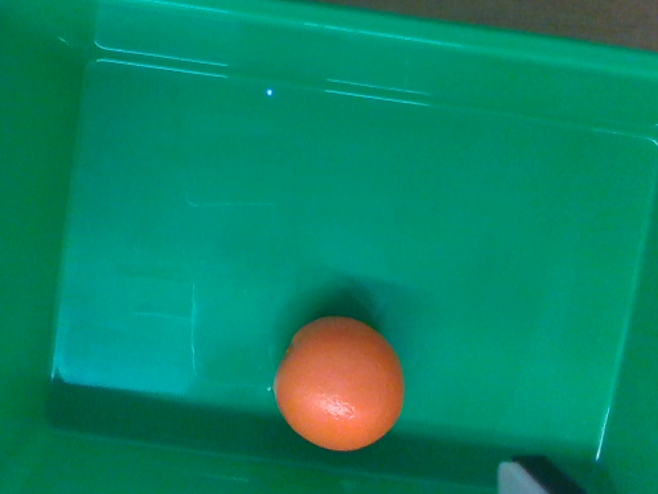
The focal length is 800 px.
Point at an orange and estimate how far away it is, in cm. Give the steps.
Position in the image: (340, 382)
Opposite edges: (313, 443), (370, 327)
Apparent size = √((370 − 313)² + (443 − 327)²) = 129 px
Physical size ≈ 7.0 cm
Depth = focal length × physical size ÷ apparent size = 800 × 7.0 ÷ 129 = 43.4 cm
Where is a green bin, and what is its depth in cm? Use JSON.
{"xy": [12, 192], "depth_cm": 39.2}
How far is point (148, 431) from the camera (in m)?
0.495
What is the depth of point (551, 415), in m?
0.497
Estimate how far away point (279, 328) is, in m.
0.488
